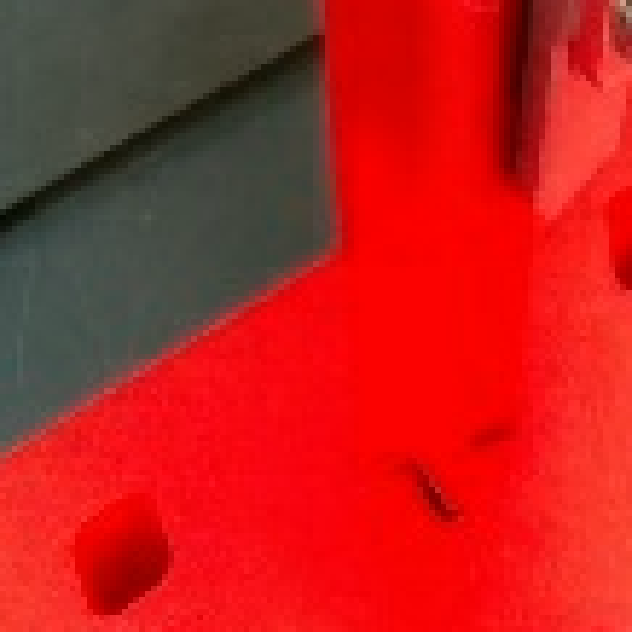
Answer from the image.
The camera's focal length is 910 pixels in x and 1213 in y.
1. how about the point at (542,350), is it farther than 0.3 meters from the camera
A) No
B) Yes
A) No
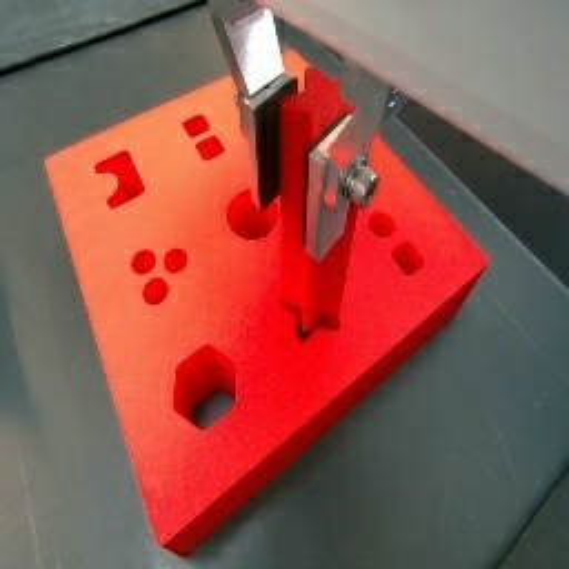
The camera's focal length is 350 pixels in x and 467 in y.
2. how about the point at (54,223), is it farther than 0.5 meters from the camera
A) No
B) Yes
A) No
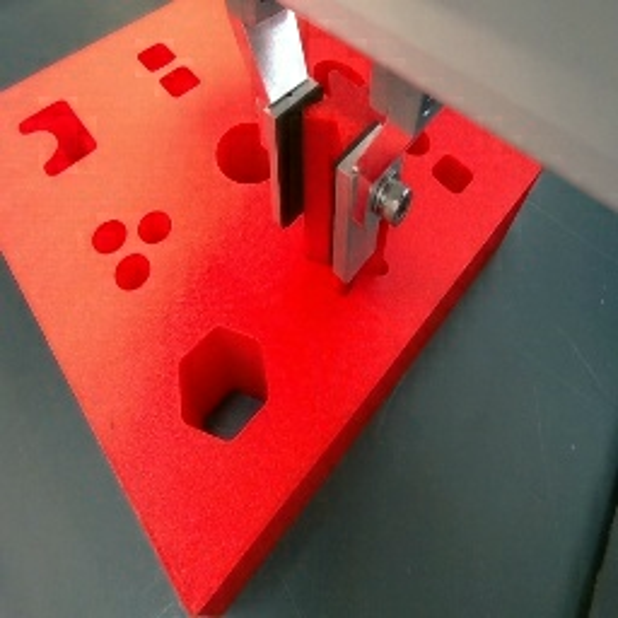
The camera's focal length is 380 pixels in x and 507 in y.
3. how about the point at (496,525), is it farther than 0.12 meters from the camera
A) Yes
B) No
A) Yes
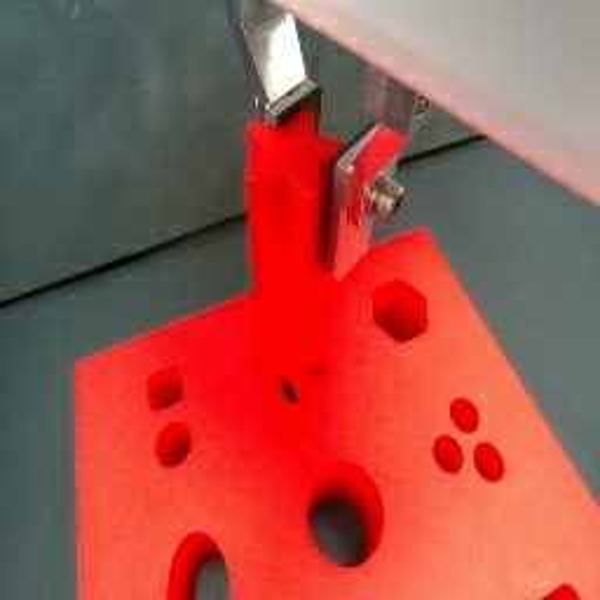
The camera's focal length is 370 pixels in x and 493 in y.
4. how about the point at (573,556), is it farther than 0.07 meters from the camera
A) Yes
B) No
A) Yes
